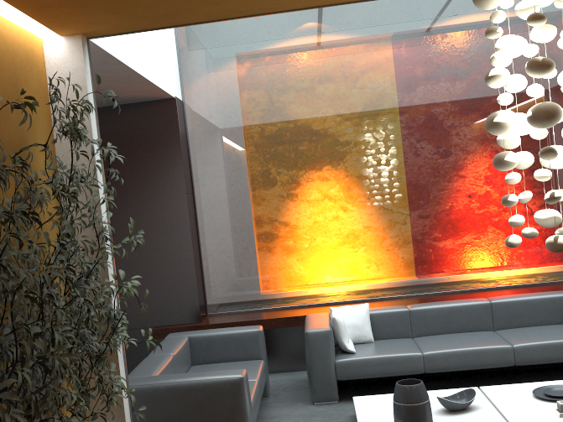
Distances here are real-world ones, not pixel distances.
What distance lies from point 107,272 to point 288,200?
3831 millimetres

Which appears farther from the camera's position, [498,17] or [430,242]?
[430,242]

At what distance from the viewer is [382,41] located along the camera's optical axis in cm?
816

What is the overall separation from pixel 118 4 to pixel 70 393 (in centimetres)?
210

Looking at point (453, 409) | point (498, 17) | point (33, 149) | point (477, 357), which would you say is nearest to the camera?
point (498, 17)

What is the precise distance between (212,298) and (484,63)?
153 inches

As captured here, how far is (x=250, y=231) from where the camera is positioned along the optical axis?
8.27 metres

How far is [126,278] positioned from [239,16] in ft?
13.1

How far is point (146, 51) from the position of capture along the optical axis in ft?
21.5

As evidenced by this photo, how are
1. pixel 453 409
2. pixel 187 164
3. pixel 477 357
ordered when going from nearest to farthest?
pixel 453 409
pixel 477 357
pixel 187 164

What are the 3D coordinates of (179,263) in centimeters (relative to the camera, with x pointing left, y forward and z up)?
(108, 782, -56)

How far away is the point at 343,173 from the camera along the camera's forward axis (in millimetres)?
8212

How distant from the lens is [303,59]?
26.9 feet

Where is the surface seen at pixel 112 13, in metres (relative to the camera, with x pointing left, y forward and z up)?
(0.97, 4.22, 1.13)

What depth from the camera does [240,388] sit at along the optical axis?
5076 millimetres

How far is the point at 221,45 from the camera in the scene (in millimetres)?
8226

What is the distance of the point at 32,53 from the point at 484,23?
5311 millimetres

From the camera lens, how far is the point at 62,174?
462cm

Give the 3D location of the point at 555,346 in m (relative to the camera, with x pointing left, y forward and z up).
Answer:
(-2.30, 6.41, -1.14)

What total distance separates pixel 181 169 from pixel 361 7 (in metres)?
2.62

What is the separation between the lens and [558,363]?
23.5 feet

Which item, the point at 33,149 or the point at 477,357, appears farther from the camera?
the point at 477,357

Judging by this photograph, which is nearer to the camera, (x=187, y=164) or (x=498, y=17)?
(x=498, y=17)
